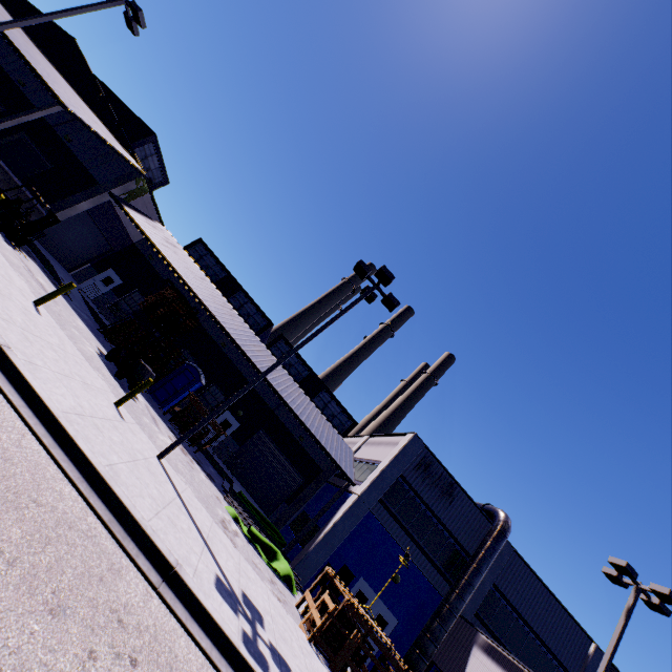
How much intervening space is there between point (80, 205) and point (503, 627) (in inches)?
1388

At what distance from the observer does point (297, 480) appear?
25328mm

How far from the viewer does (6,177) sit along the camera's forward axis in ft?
52.5

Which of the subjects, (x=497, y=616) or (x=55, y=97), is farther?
(x=497, y=616)

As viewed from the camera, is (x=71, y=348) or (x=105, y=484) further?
(x=71, y=348)

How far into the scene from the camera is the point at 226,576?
774 centimetres

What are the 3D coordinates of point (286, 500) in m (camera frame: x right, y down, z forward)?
(-3.63, 11.97, 24.48)

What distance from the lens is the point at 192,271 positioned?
24.8 m

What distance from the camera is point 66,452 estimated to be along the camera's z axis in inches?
228

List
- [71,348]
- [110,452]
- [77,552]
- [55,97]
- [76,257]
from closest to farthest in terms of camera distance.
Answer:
[77,552] < [110,452] < [71,348] < [55,97] < [76,257]

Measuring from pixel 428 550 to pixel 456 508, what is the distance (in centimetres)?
286

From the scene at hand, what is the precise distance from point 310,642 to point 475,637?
37.5 feet

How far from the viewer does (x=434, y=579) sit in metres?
18.6

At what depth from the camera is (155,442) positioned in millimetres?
12094

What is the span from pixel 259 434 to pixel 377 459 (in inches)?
363

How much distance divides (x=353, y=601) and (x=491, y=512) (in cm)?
1327

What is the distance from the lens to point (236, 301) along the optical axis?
31.1 metres

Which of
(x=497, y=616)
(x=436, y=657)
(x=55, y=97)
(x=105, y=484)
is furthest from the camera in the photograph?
(x=497, y=616)

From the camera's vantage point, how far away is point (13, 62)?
73.6ft

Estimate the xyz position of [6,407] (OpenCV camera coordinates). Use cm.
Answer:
(-520, 114, 531)

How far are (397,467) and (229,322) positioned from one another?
1422 centimetres

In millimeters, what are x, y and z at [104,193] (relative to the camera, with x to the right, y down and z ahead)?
(-14686, -9025, 21312)

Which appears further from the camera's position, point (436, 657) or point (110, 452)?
point (436, 657)
